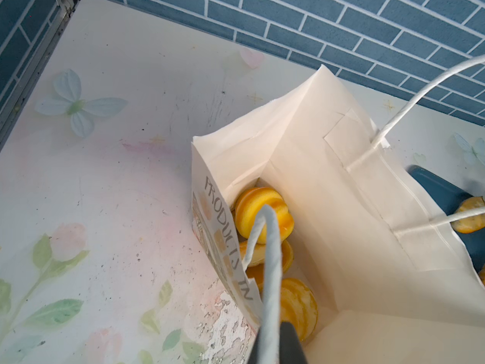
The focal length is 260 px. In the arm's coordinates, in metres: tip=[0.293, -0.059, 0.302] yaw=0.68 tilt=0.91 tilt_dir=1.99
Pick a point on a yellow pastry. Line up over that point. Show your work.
Yellow pastry: at (252, 200)
Going straight down, the gripper lands at: (203, 313)
Gap right in the picture ≈ 0.038 m
Gap up in the picture ≈ 0.120 m
Picture right, in the arm's axes = (cos(yaw), sin(yaw)) = (cos(0.68), sin(0.68)) = (0.778, 0.629)
Picture up, in the arm's axes = (-sin(yaw), cos(yaw)) = (-0.629, 0.778)
Move = gap right * picture right + gap up * picture up = 0.038 * (0.778, 0.629) + 0.120 * (-0.629, 0.778) = (-0.046, 0.117) m
New position = tip + move = (0.293, -0.059) + (-0.046, 0.117) = (0.247, 0.058) m
Distance to move = sqrt((-0.046)^2 + 0.117^2) = 0.126 m
Already lined up (within 0.02 m)? 0.126 >= 0.02, so no
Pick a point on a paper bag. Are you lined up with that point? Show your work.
Paper bag: at (411, 331)
Going straight down, the gripper lands at: (203, 313)
Gap right in the picture ≈ 0.148 m
Gap up in the picture ≈ -0.011 m
Picture right, in the arm's axes = (cos(yaw), sin(yaw)) = (cos(0.68), sin(0.68)) = (0.778, 0.629)
Picture up, in the arm's axes = (-sin(yaw), cos(yaw)) = (-0.629, 0.778)
Move = gap right * picture right + gap up * picture up = 0.148 * (0.778, 0.629) + (-0.011) * (-0.629, 0.778) = (0.122, 0.085) m
New position = tip + move = (0.293, -0.059) + (0.122, 0.085) = (0.415, 0.026) m
Distance to move = sqrt(0.122^2 + 0.085^2) = 0.149 m
Lined up (within 0.02 m)? 0.149 >= 0.02, so no
